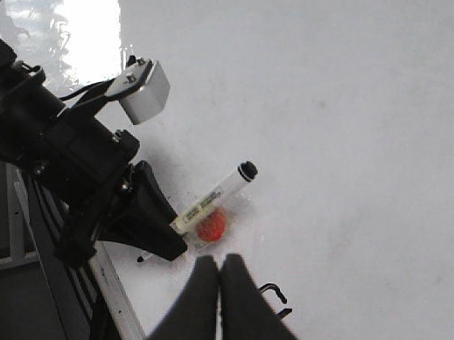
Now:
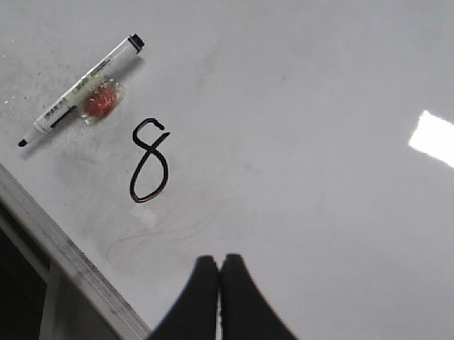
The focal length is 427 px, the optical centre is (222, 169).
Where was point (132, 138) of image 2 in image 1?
hidden
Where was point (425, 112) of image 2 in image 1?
out of view
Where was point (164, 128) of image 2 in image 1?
[285, 302]
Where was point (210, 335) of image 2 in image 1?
on the gripper
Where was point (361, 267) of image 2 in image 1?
out of view
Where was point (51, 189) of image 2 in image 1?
hidden
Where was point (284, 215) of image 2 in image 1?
out of view
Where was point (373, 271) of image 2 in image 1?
out of view
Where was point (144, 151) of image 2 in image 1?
hidden
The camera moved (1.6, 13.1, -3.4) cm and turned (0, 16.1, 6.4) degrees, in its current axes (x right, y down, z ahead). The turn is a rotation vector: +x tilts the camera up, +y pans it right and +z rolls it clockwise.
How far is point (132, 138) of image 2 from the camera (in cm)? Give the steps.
In image 1: hidden, so can't triangulate
Depth ≈ 35.9 cm
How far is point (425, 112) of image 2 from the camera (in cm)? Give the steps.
In image 1: out of view, so can't triangulate
Depth ≈ 29.5 cm
